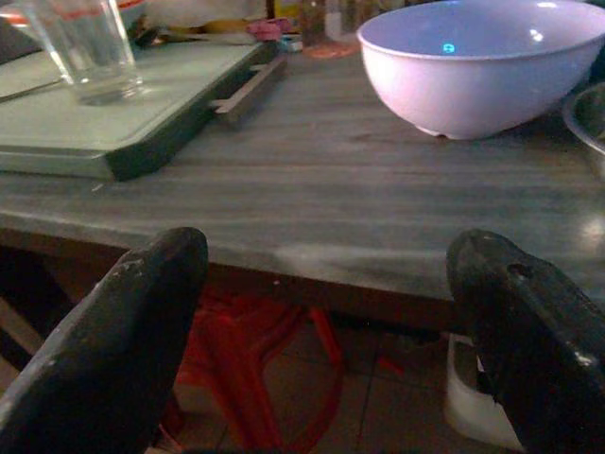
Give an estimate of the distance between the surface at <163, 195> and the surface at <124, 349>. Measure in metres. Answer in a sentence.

That's roughly 0.177 m.

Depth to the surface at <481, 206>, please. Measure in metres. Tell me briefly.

Depth: 0.182 m.

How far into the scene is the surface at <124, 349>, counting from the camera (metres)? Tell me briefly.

Close to 0.060 m.

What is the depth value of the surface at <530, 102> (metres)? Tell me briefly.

Approximately 0.213 m.

